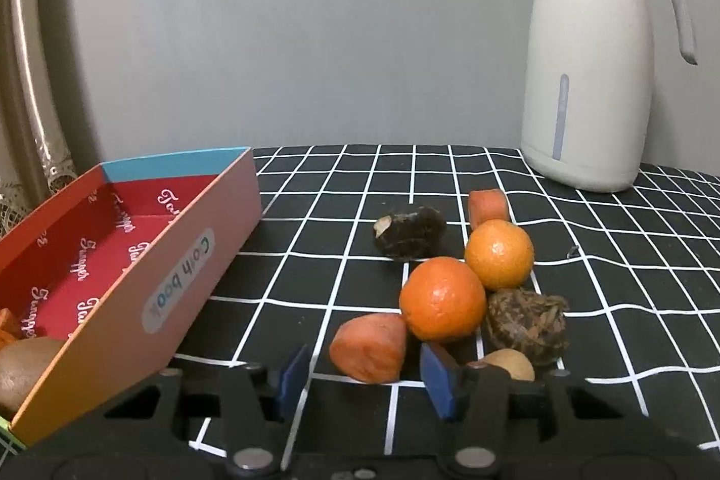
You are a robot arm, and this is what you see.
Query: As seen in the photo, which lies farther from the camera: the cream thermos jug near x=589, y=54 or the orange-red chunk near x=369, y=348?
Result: the cream thermos jug
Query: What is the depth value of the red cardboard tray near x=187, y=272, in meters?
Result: approximately 0.180 meters
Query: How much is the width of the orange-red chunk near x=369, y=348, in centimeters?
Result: approximately 3.1 centimeters
